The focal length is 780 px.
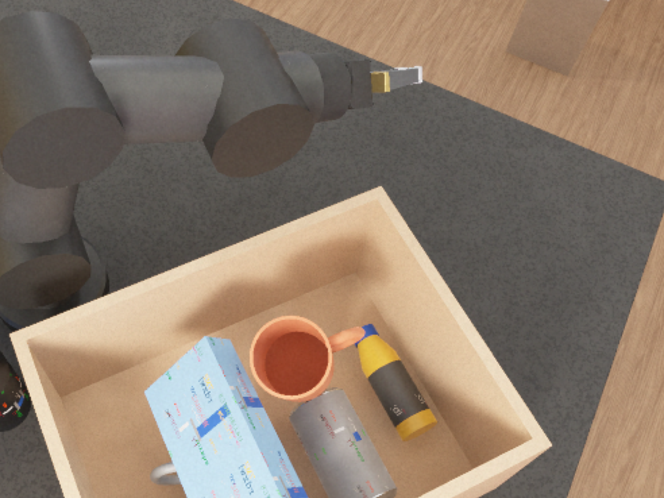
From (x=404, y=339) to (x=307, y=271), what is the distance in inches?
5.29

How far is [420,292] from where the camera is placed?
80.9 cm

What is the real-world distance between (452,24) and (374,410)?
4.849 feet

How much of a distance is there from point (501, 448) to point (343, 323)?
0.236 metres

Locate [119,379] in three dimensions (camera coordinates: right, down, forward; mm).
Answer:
(-239, 148, 862)

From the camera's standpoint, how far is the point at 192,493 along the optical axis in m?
0.690

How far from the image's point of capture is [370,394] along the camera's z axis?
0.889m

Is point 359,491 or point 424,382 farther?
point 424,382

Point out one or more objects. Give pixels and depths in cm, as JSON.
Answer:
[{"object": "mug", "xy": [297, 356], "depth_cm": 81.6}]

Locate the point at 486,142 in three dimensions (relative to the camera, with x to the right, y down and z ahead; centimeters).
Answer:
(21.0, -14.6, 108.7)

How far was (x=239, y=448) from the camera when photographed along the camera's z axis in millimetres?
671

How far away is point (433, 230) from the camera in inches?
39.70

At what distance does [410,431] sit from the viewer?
0.836 meters

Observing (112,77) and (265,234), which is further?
(265,234)

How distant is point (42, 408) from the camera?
0.671 metres

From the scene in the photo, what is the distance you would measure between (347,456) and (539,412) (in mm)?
248

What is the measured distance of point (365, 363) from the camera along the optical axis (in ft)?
2.866
